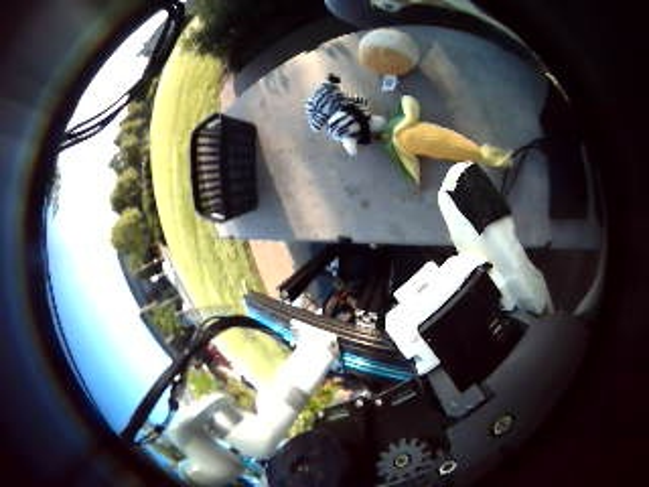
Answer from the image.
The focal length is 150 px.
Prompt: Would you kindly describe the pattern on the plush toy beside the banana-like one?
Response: It has black and white stripes, like a zebra.

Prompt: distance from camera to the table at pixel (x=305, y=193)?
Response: 17.1 inches

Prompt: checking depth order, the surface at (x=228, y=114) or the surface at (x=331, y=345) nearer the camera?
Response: the surface at (x=331, y=345)

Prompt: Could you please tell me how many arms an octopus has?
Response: An octopus has eight arms.

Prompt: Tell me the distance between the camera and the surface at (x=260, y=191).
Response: 20.3 inches

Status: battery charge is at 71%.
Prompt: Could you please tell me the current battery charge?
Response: The battery charge is at 71%.

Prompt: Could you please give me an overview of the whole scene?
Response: A fisheye view shows a grey surface outdoors with a striped plush toy, a banana-like plush, a round tan and white item and a dark slatted basket. White and black robot parts fill the lower part of the view. Grass, trees and a bright sky can be seen off to the side.

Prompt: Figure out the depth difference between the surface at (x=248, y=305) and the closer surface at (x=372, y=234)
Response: 3.6 inches

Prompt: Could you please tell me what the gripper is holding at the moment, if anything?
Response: Nothing, it appears empty.

